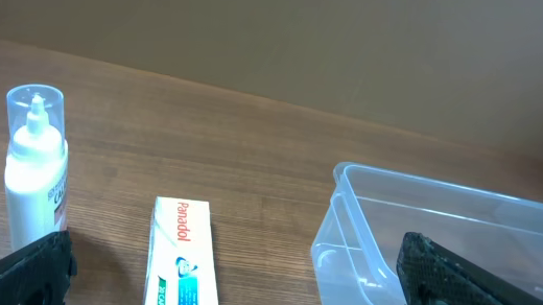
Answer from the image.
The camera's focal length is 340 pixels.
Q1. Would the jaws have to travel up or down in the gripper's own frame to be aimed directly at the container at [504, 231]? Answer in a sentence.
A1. It's down in the gripper's frame.

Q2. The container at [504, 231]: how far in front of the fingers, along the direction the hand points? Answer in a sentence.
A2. I'd say 18.6 centimeters.

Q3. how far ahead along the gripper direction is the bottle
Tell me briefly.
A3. Something like 9.8 centimeters.

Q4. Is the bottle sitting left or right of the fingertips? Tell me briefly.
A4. left

